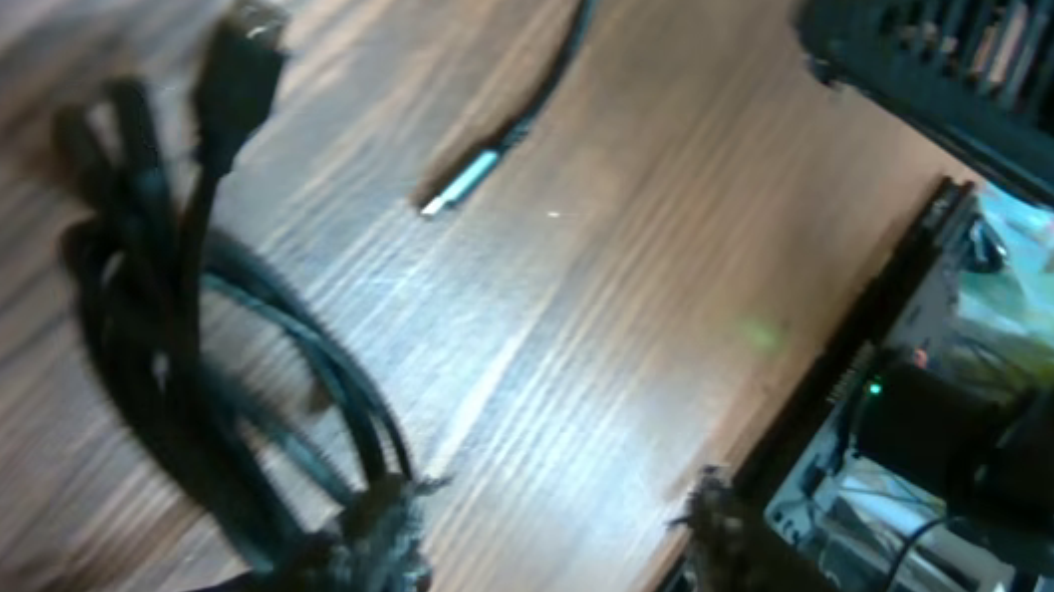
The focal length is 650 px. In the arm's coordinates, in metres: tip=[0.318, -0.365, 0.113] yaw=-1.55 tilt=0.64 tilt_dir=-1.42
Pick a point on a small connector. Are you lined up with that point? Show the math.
Small connector: at (238, 78)
Where the gripper would land if it went straight down: (310, 271)
Error right in the picture ≈ -0.012 m
Error up in the picture ≈ 0.053 m
Picture right, in the arm's axes = (cos(yaw), sin(yaw)) = (cos(-1.55), sin(-1.55)) = (0.021, -1.000)
Picture up, in the arm's axes = (-sin(yaw), cos(yaw)) = (1.000, 0.021)
Move = error right · picture right + error up · picture up = -0.012 · (0.021, -1.000) + 0.053 · (1.000, 0.021) = (0.053, 0.013) m
Target = tip + move = (0.318, -0.365) + (0.053, 0.013) = (0.371, -0.352) m
Length of the move = √(0.053² + 0.013²) = 0.055 m
Lined up (within 0.02 m)? 0.055 ≥ 0.02, so no
